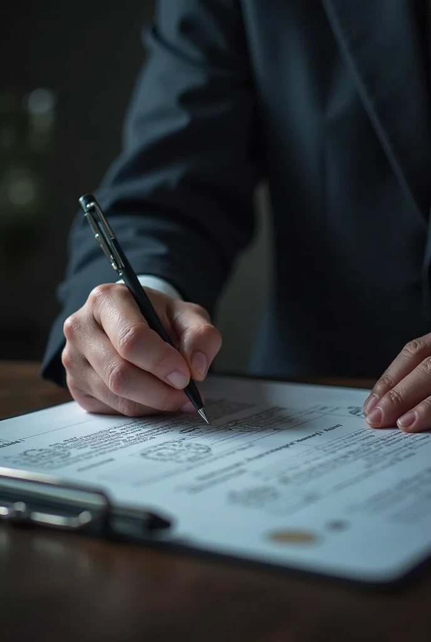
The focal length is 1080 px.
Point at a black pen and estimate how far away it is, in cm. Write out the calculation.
Location: (131, 281)
Edge pixels: (83, 195), (208, 423)
Span in pixels = √((208 − 83)² + (423 − 195)²) = 260 px
Real span ≈ 13.5 cm
Depth = focal length × real span ÷ span in pixels = 1080 × 13.5 ÷ 260 = 56.1 cm
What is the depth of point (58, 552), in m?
0.399
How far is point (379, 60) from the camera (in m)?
0.676
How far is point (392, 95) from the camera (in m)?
0.677
